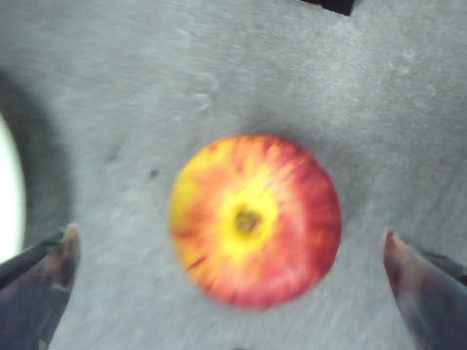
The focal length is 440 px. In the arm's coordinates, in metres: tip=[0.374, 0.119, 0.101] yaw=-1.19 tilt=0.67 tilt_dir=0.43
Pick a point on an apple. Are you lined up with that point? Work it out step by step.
Apple: at (256, 220)
Where the gripper would land if lowered vertically: (236, 248)
Gap right in the image: about 0.007 m
Gap up in the image: about 0.010 m
Image right, in the arm's axes = (cos(yaw), sin(yaw)) = (cos(-1.19), sin(-1.19)) = (0.372, -0.928)
Image up, in the arm's axes = (-sin(yaw), cos(yaw)) = (0.928, 0.372)
Move = gap right * image right + gap up * image up = 0.007 * (0.372, -0.928) + 0.010 * (0.928, 0.372) = (0.012, -0.003) m
New position = tip + move = (0.374, 0.119) + (0.012, -0.003) = (0.386, 0.116) m
Distance to move = sqrt(0.012^2 + (-0.003)^2) = 0.012 m
Lined up (within 0.02 m)? 0.012 < 0.02, so yes
